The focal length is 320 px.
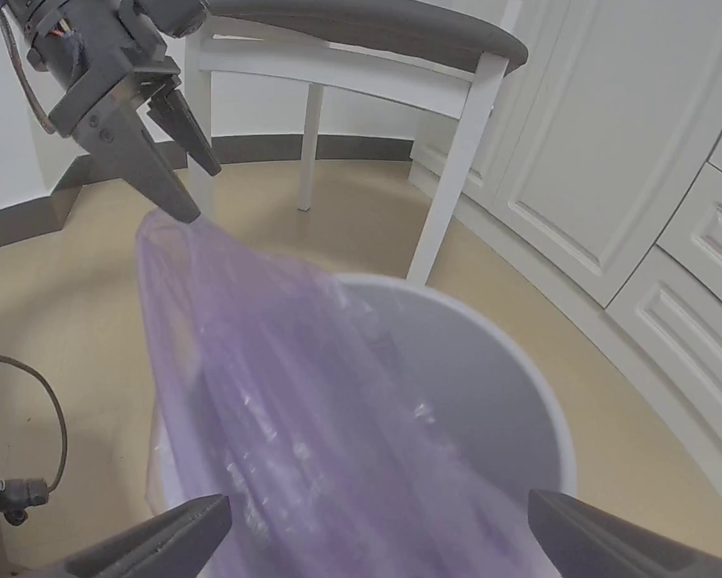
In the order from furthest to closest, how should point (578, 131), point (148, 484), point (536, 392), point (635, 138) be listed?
point (578, 131) > point (635, 138) > point (148, 484) > point (536, 392)

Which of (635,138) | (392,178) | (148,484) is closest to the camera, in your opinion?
(148,484)

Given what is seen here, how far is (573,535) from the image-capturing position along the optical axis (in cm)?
5.5

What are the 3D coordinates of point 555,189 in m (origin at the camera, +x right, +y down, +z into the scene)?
(0.439, -0.240, 0.666)

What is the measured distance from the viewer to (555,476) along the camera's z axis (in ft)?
0.478

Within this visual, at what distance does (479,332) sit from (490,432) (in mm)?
76

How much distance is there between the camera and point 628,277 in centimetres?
54.3

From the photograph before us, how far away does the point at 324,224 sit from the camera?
2.635 ft

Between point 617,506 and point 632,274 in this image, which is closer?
point 617,506

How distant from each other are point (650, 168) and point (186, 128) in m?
0.723

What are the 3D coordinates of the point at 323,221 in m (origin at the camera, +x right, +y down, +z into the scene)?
(-0.095, -0.170, 0.817)

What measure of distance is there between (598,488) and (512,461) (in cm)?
36.1

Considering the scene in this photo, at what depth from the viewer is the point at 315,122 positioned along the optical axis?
2.308 feet

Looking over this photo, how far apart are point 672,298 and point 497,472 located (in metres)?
0.575

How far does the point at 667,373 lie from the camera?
47.4 cm

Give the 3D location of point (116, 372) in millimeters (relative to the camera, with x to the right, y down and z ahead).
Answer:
(-351, 108, 388)

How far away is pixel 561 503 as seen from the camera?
0.066 metres

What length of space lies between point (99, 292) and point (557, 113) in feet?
3.263

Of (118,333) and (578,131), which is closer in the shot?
(118,333)

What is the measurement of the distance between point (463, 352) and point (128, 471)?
39.1cm

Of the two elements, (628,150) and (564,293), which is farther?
(564,293)

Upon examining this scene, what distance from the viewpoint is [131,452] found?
311mm

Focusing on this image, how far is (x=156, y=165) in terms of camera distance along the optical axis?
0.144 meters
